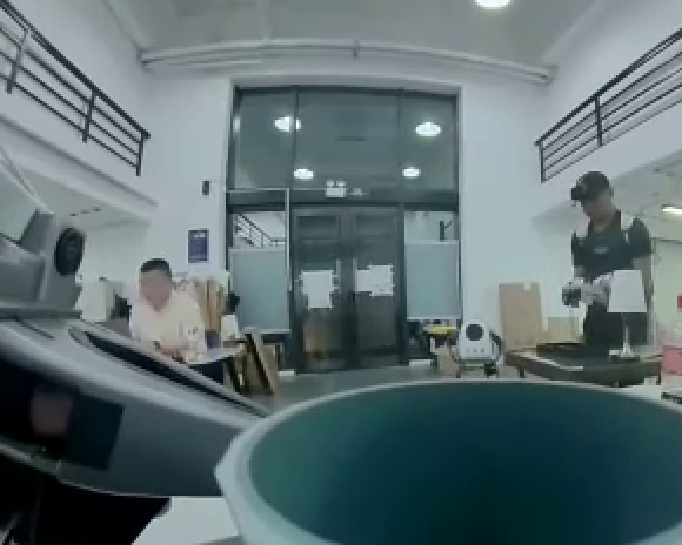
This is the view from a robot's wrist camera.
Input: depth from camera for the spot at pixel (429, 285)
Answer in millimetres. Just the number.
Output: 5582
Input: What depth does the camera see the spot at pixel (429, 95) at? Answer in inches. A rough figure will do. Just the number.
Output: 232
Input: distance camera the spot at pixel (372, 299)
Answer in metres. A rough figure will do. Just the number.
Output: 5.62
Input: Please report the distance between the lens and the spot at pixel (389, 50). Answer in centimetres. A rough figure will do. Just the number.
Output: 541
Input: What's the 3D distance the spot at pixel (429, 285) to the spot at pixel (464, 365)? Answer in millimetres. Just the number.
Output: 2524
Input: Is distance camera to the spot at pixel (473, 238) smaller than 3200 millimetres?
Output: No
